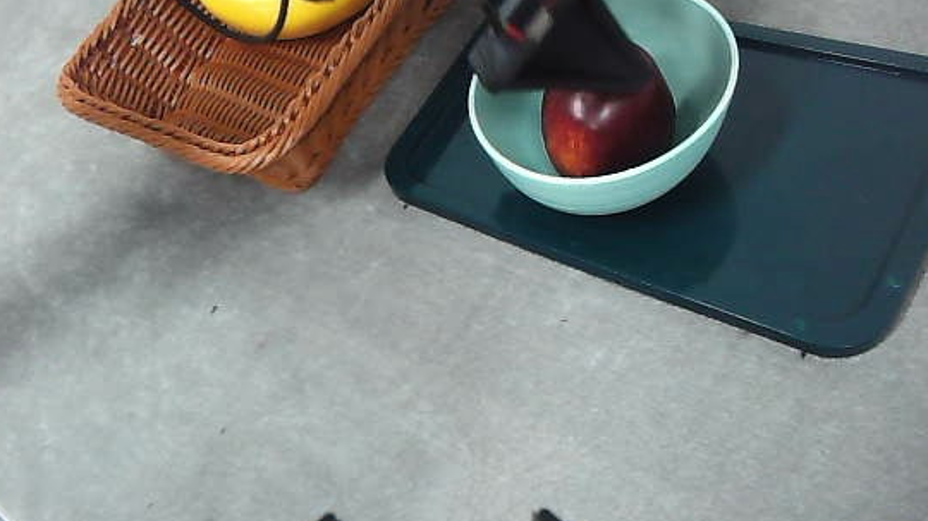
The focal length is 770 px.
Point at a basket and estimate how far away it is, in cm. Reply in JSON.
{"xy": [203, 114], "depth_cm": 51.0}
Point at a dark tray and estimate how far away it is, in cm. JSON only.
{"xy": [799, 234], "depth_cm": 34.9}
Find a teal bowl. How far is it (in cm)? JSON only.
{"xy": [677, 26], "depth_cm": 36.5}
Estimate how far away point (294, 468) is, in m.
0.38
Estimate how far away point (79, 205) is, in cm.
51.6
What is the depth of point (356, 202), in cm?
44.4
